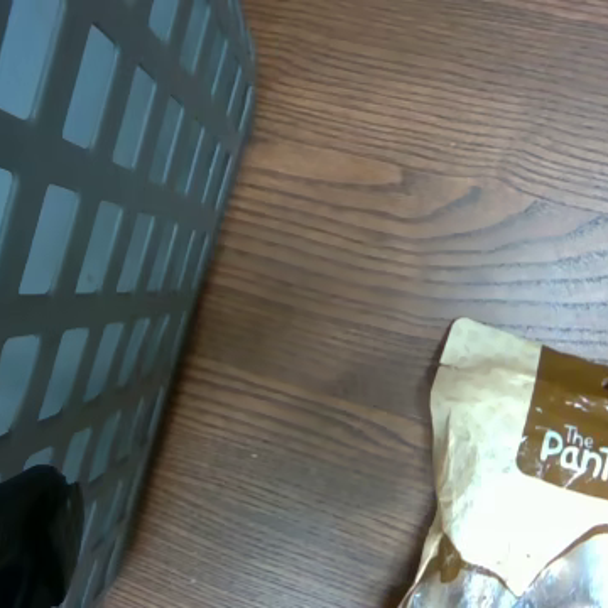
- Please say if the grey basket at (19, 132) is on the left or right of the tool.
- That's left.
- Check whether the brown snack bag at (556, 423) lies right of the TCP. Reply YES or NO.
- YES.
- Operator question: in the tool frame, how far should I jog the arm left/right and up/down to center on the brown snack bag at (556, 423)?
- Move the gripper 98 millimetres right and 81 millimetres down.
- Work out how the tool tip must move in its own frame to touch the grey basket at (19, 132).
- The hand-frame displacement from the fingertips to the grey basket at (19, 132) is 65 millimetres left, 55 millimetres up and 46 millimetres forward.
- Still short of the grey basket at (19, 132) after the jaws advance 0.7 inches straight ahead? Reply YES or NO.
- YES.
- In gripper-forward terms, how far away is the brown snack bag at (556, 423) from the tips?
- Around 124 millimetres to go.
